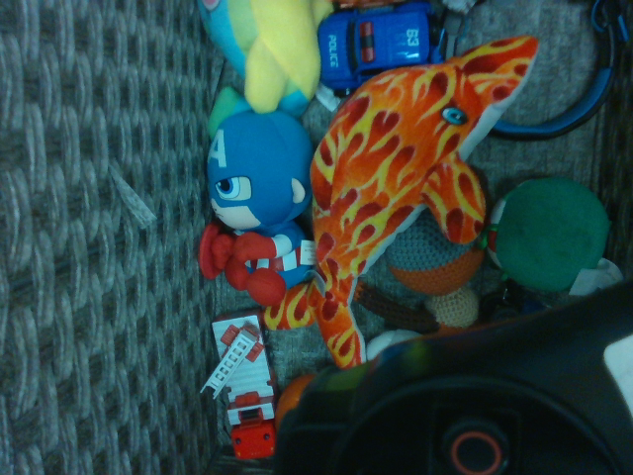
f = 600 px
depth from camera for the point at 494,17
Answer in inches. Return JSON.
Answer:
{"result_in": 9.2}
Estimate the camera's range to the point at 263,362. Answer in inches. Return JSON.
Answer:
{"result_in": 11.5}
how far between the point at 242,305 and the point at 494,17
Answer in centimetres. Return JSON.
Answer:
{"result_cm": 16.9}
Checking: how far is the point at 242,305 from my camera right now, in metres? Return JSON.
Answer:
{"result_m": 0.292}
